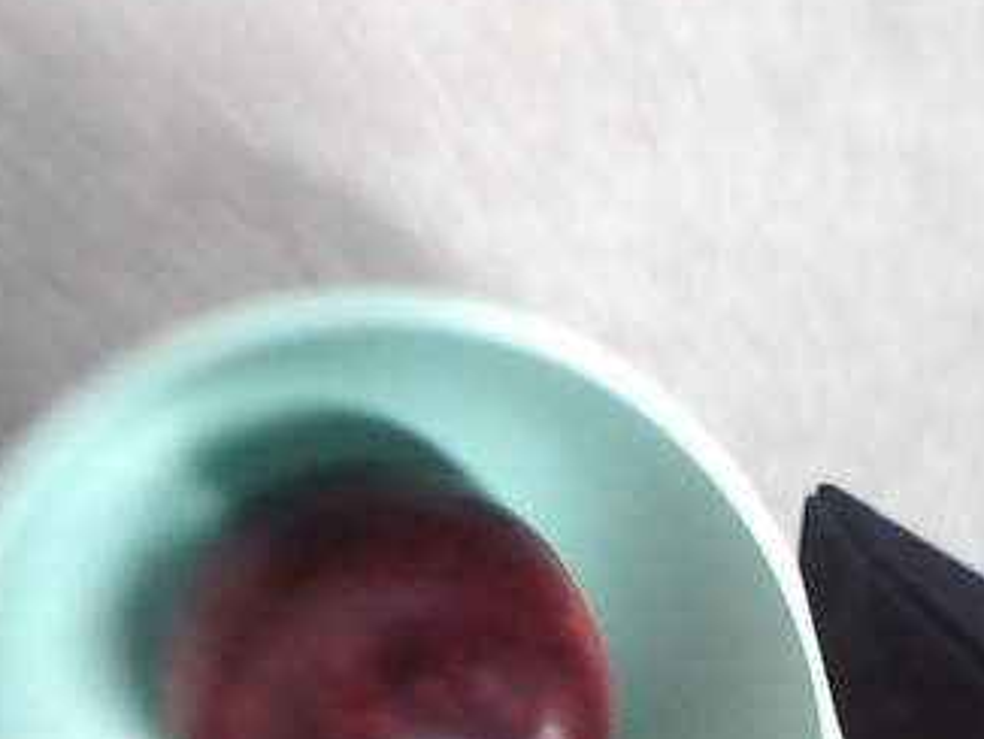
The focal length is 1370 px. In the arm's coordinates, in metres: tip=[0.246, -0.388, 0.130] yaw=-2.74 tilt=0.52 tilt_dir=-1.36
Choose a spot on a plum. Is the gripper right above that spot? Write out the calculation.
Plum: pixel (383, 701)
Spot straight below the gripper: (344, 491)
Error right in the picture ≈ 0.003 m
Error up in the picture ≈ -0.024 m
Picture right, in the arm's axes = (cos(yaw), sin(yaw)) = (cos(-2.74), sin(-2.74)) = (-0.920, -0.391)
Picture up, in the arm's axes = (-sin(yaw), cos(yaw)) = (0.391, -0.920)
Move = error right × picture right + error up × picture up = 0.003 × (-0.920, -0.391) + (-0.024) × (0.391, -0.920) = (-0.012, 0.021) m
Goal = tip + move = (0.246, -0.388) + (-0.012, 0.021) = (0.234, -0.367) m
Length of the move = √((-0.012)² + 0.021²) = 0.024 m
Lined up (within 0.02 m)? 0.024 ≥ 0.02, so no
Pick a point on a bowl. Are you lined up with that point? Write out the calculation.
Bowl: pixel (700, 534)
Spot straight below the gripper: (344, 491)
Error right in the picture ≈ 0.047 m
Error up in the picture ≈ -0.006 m
Picture right, in the arm's axes = (cos(yaw), sin(yaw)) = (cos(-2.74), sin(-2.74)) = (-0.920, -0.391)
Picture up, in the arm's axes = (-sin(yaw), cos(yaw)) = (0.391, -0.920)
Move = error right × picture right + error up × picture up = 0.047 × (-0.920, -0.391) + (-0.006) × (0.391, -0.920) = (-0.046, -0.013) m
Goal = tip + move = (0.246, -0.388) + (-0.046, -0.013) = (0.200, -0.401) m
Length of the move = √((-0.046)² + (-0.013)²) = 0.048 m
Lined up (within 0.02 m)? 0.048 ≥ 0.02, so no
